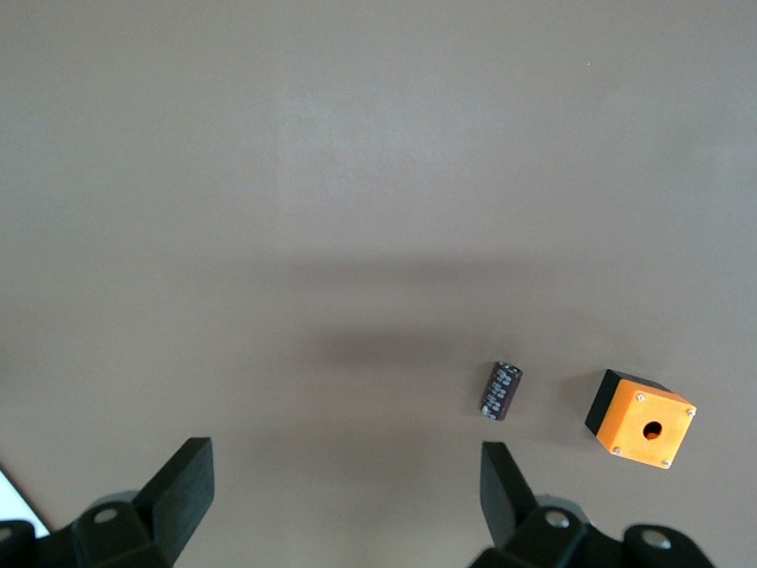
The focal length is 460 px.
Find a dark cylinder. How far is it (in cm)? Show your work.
Pixel: (503, 392)
Edge pixels: (490, 418), (510, 365)
Apparent size = √((510 - 490)² + (418 - 365)²) = 57 px
Actual size ≈ 6.6 cm
Distance = focal length × actual size / apparent size = 460 × 6.6 / 57 = 53.3 cm
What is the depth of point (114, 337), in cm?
52.9
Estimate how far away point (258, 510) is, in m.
0.576
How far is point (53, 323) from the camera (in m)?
0.525
